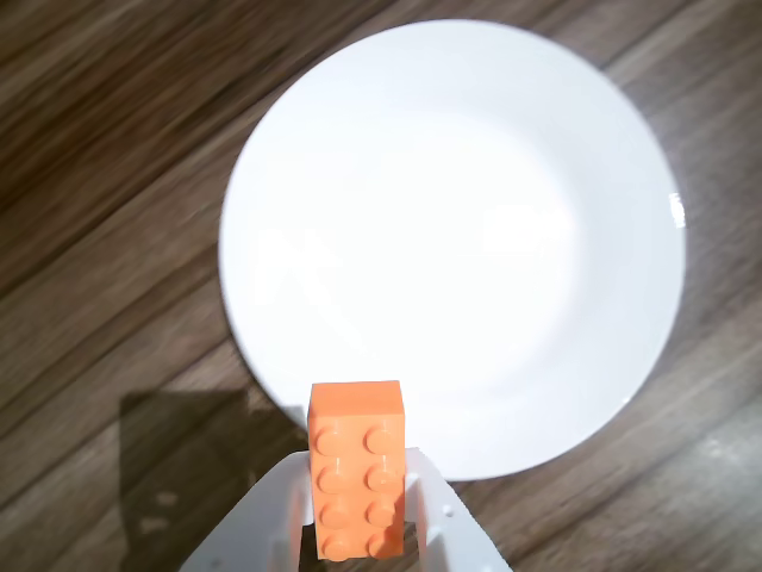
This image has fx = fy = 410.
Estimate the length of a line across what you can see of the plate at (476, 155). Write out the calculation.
Real size ~ 18.1 cm
Opposite edges: (236, 164), (673, 323)
Size in pixels = sqrt((673 - 236)**2 + (323 - 164)**2) = 465 px
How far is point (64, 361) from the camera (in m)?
0.199
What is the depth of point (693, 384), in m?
0.179
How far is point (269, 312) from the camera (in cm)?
17.1
